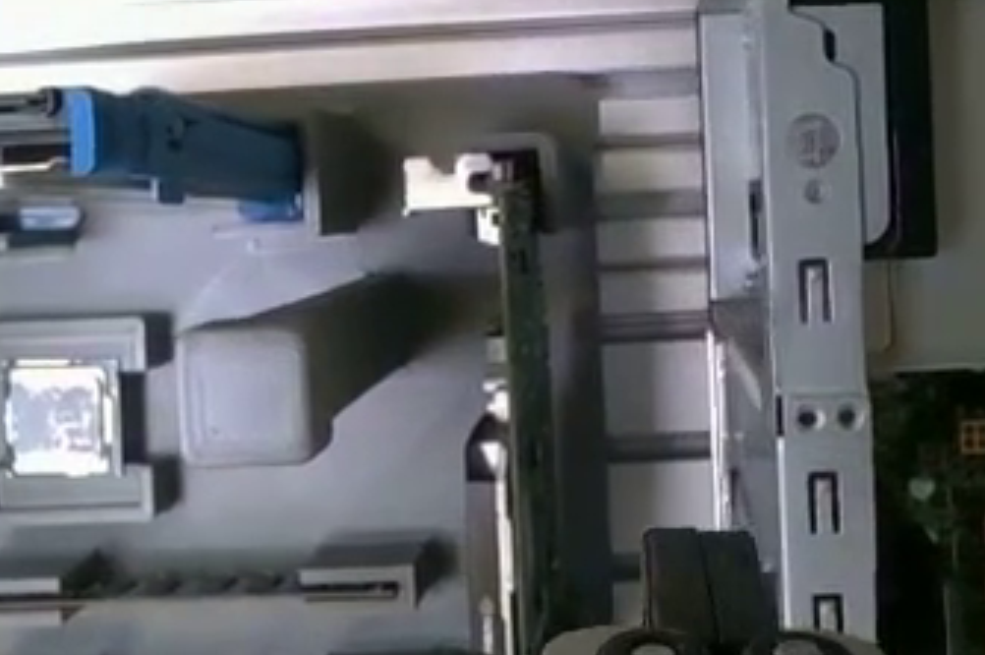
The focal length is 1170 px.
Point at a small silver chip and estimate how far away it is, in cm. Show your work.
Pixel: (57, 402)
Edges: (63, 361), (63, 476)
Size in pixels = 476 - 361 = 115 px
Real size ~ 3.6 cm
Depth = focal length * real size / size in pixels = 1170 * 3.6 / 115 = 36.6 cm
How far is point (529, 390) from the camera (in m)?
0.32
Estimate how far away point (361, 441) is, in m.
0.37
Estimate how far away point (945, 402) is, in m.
0.36
